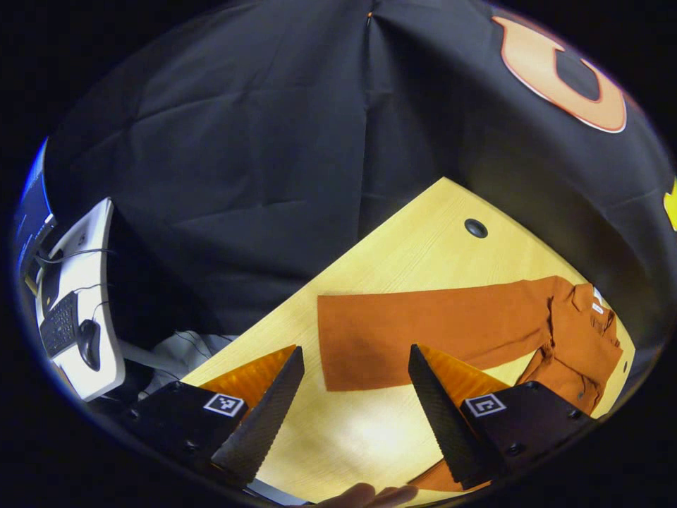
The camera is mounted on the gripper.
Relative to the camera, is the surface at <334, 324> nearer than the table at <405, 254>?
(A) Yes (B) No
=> A
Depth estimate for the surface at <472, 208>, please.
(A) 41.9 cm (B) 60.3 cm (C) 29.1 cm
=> A
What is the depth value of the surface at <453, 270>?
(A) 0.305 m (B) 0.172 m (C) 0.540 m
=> A
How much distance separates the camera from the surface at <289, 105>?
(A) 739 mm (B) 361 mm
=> B
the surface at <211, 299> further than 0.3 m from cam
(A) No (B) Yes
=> B
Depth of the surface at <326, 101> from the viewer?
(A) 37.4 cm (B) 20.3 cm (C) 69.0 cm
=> A
